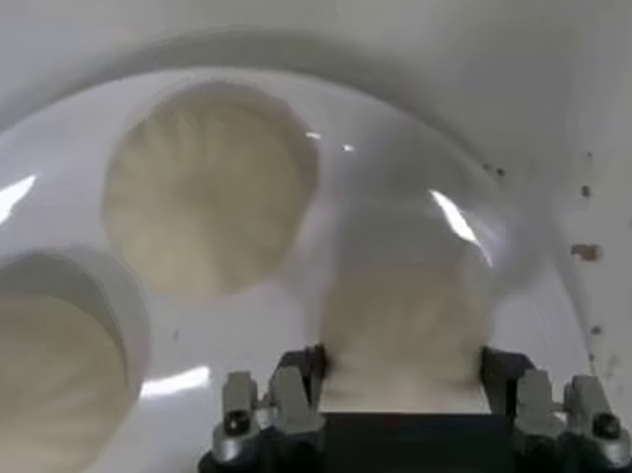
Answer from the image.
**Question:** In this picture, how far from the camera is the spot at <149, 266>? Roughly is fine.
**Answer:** About 24 centimetres.

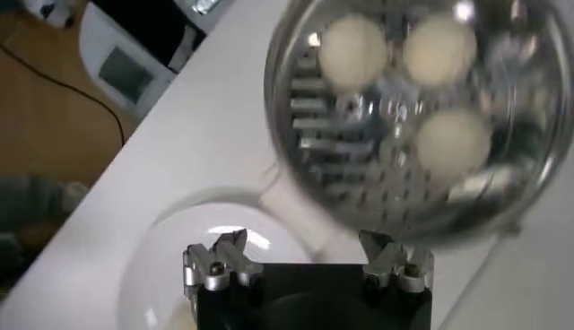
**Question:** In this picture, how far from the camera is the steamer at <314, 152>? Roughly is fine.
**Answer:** About 34 centimetres.

